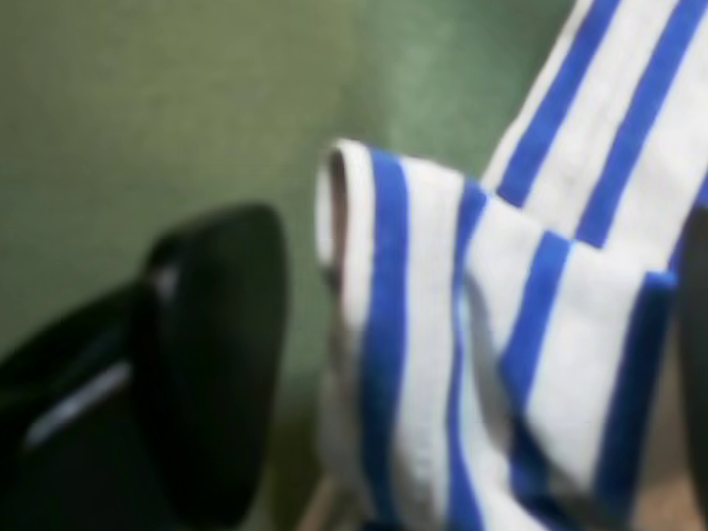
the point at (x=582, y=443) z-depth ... 4.5 in
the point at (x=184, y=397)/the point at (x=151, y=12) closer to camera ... the point at (x=184, y=397)
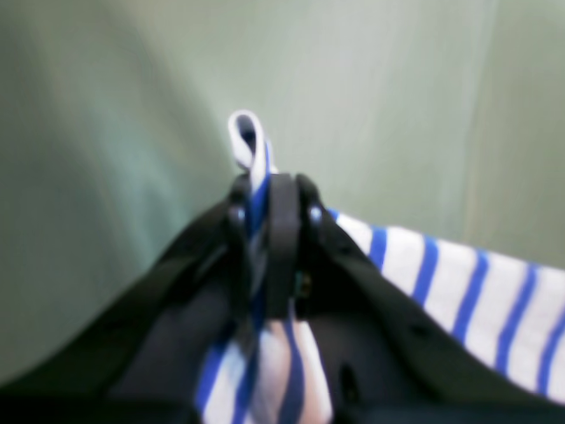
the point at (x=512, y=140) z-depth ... 6.7 in
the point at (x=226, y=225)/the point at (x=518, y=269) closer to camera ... the point at (x=226, y=225)
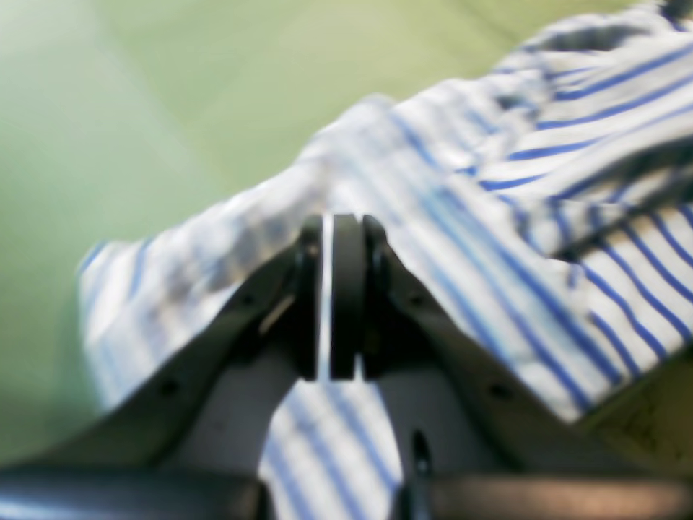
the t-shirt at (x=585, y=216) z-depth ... 7.7 in
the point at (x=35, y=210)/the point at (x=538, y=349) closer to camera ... the point at (x=538, y=349)
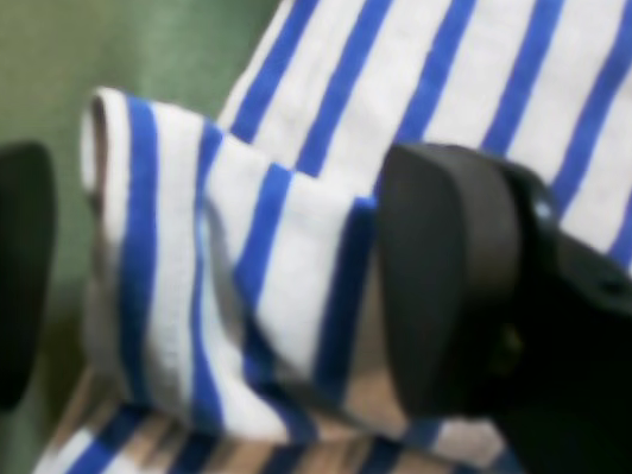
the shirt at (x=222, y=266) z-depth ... 4.8 in
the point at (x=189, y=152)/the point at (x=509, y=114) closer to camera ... the point at (x=189, y=152)
